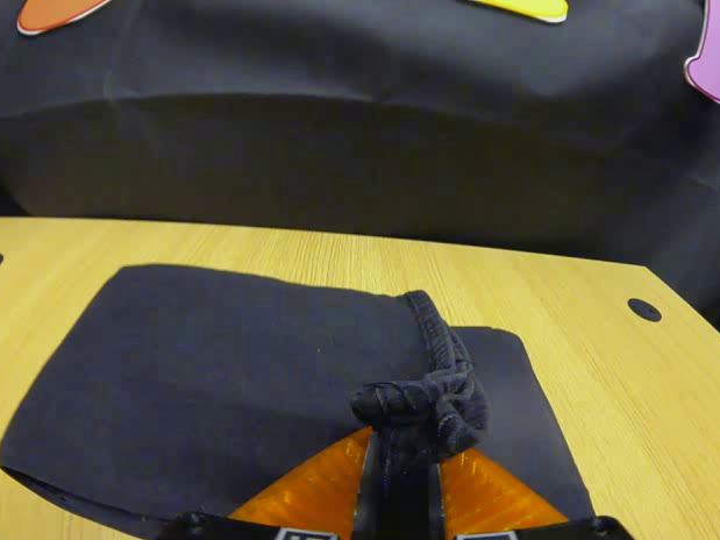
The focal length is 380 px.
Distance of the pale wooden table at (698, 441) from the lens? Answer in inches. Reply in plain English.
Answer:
7.4 in or so.
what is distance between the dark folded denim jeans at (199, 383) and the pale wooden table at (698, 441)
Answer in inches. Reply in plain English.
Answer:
Estimated: 16.2 in.
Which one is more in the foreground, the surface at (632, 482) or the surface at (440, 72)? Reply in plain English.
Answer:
Should be the surface at (632, 482).
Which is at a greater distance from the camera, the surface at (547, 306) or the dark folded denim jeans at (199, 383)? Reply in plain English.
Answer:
The surface at (547, 306), it's more distant.
